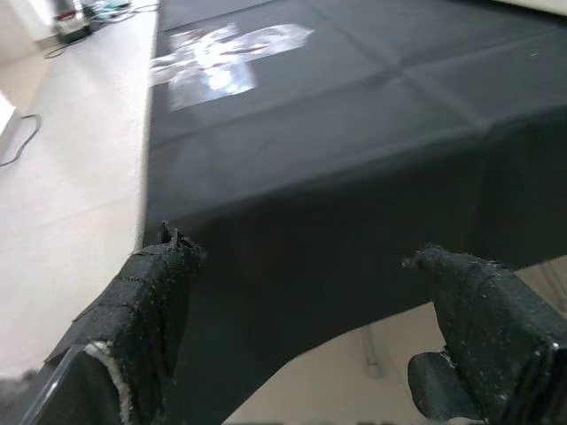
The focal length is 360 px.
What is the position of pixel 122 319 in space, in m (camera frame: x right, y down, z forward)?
(-0.028, 0.018, 0.062)

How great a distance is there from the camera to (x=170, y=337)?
0.08 meters

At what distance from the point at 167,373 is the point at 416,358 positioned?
0.218 ft

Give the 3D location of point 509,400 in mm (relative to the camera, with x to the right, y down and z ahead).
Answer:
(40, 34, 65)

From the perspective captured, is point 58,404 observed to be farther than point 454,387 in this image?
No

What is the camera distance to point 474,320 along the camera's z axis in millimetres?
77

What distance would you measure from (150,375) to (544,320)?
7.3cm

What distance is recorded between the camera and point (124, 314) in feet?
0.20

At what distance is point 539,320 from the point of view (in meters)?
0.06

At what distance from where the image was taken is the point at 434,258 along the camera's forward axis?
0.10 metres

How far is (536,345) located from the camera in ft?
0.20

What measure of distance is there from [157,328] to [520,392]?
0.221ft

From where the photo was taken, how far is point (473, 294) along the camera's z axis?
7.8 centimetres

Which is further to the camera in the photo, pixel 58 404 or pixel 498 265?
pixel 498 265

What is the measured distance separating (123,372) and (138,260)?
2.6 centimetres

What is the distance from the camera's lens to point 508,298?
0.07m

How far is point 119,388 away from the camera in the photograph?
0.06 meters

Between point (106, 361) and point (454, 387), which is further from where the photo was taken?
point (454, 387)

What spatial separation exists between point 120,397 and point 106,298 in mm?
18

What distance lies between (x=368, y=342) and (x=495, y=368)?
2.550ft

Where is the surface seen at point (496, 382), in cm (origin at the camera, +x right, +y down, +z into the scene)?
(4.0, 3.2, 6.8)
